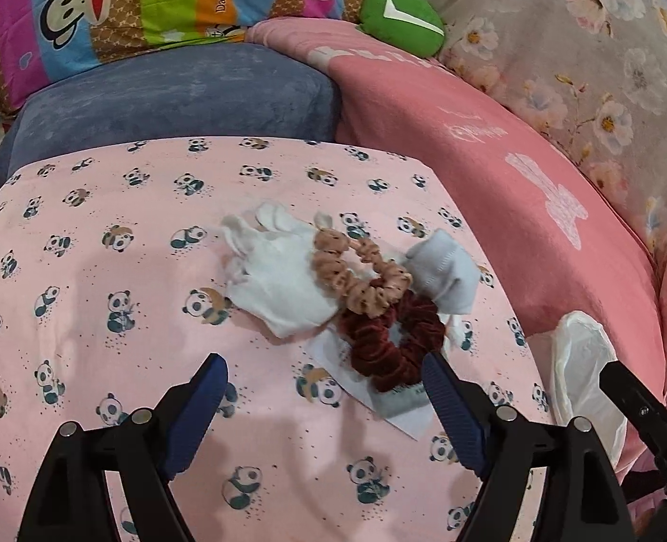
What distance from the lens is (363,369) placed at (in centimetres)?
17.6

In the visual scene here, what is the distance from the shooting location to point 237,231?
0.611 ft

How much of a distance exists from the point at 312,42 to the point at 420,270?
70.0 centimetres

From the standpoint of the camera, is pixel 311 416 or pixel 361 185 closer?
pixel 311 416

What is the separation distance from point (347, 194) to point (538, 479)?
36.6 cm

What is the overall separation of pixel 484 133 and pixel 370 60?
320 millimetres

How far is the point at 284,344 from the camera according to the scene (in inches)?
7.95

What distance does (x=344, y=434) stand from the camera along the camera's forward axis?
0.176 meters

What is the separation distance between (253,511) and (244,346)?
115 millimetres

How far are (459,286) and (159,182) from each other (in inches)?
11.62

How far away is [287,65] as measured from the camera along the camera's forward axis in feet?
1.844

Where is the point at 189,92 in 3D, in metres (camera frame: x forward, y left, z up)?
(0.400, 0.250, 0.316)

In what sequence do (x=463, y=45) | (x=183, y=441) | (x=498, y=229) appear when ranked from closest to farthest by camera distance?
(x=183, y=441), (x=498, y=229), (x=463, y=45)

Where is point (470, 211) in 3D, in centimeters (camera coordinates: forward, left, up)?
(45.5, -23.4, 10.2)

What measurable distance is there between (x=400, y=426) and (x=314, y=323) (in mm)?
98

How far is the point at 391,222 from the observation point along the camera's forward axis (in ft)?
1.012

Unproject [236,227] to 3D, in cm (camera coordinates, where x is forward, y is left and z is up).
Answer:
(18.6, 6.4, 2.9)

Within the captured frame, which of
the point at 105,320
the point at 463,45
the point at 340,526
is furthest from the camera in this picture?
the point at 463,45

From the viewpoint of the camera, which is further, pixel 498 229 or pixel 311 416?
pixel 498 229

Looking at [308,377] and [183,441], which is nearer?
[183,441]

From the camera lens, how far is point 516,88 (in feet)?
2.442

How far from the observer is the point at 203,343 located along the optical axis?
0.184m

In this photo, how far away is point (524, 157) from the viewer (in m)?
0.505
